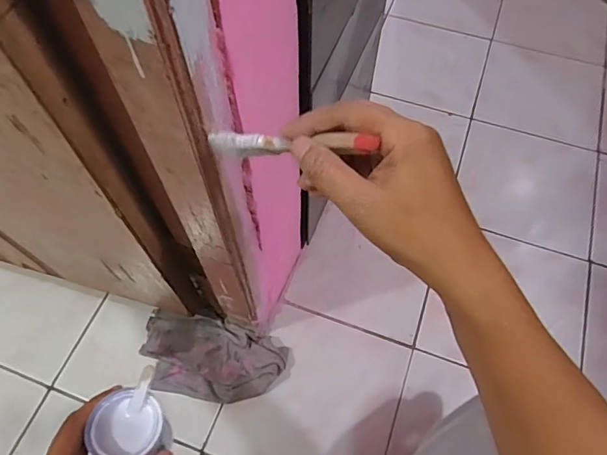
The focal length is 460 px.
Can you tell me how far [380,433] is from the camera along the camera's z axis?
31.84 inches

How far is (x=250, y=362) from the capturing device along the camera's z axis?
0.848m

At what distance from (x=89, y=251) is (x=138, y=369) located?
294 millimetres

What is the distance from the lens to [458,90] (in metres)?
1.182

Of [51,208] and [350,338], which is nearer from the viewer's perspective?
[51,208]

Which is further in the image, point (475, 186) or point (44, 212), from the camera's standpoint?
point (475, 186)

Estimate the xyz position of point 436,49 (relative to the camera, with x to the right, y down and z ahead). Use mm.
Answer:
(363, -486, 1257)

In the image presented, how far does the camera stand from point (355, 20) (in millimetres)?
677

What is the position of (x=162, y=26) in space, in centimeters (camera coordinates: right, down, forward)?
(-8.6, -12.4, 28.4)

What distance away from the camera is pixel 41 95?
0.348 meters

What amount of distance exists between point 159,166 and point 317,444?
1.914ft

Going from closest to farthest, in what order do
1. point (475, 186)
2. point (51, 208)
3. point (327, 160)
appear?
point (327, 160) → point (51, 208) → point (475, 186)

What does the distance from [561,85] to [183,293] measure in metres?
1.081

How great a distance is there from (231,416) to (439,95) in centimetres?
88.9

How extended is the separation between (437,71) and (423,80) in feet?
0.173

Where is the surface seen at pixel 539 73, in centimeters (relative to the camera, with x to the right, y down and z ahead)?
(62.7, -41.0, 122.8)

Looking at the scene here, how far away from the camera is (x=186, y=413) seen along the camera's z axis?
0.815 m

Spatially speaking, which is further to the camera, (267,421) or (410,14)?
(410,14)

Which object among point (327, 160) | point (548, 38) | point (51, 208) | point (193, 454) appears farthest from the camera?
point (548, 38)

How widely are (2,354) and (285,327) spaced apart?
0.535m

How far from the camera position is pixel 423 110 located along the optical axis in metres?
1.131

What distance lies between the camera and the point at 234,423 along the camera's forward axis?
2.658 ft

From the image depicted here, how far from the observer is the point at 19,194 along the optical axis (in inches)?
21.33
